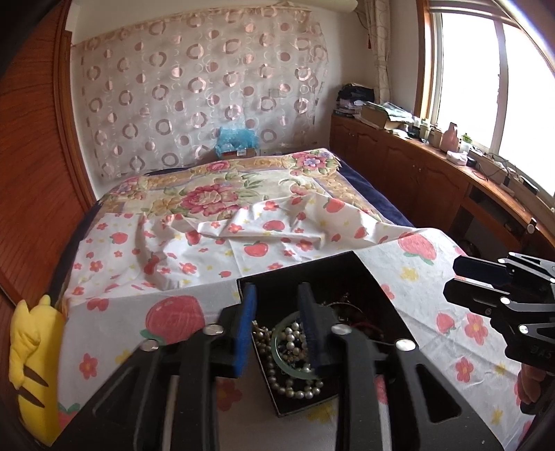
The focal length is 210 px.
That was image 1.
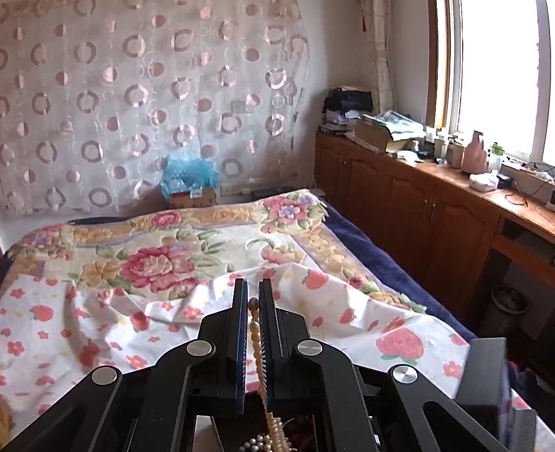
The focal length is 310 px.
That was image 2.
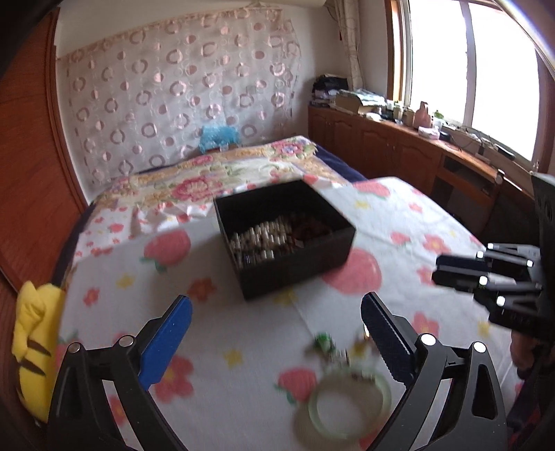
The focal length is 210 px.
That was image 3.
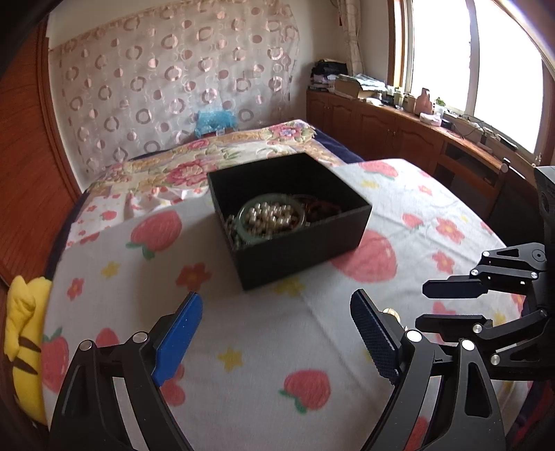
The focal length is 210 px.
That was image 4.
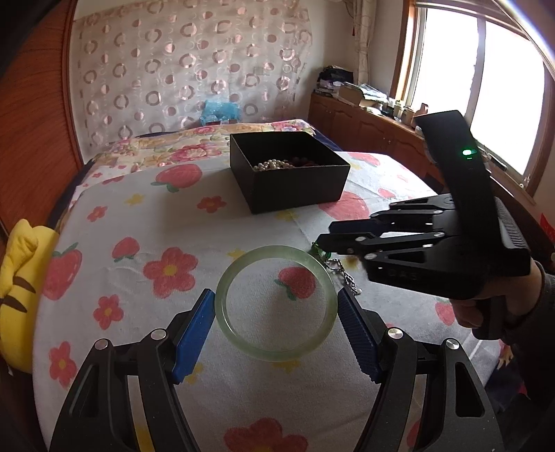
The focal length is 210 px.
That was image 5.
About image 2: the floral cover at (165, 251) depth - 44.5 inches
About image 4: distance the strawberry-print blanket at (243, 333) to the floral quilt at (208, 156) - 43.4 inches
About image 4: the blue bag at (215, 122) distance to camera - 66.6 inches
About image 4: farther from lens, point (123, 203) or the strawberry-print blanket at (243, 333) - point (123, 203)
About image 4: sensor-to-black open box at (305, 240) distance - 6.6 inches
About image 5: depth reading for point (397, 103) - 53.9 inches
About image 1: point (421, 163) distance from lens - 43.8 inches
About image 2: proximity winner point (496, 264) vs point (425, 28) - point (496, 264)
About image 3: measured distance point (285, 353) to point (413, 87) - 87.6 inches
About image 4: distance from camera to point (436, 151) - 37.1 inches
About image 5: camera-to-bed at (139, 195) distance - 10.1 inches
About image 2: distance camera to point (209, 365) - 3.0 inches
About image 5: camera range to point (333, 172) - 9.6 inches
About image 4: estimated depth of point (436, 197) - 11.5 inches
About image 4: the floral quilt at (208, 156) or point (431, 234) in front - point (431, 234)
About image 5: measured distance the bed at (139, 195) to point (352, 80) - 91.2 inches
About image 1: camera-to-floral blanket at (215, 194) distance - 38.7 inches
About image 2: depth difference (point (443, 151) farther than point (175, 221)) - 12.6 inches
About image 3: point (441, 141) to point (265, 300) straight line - 60.0 inches
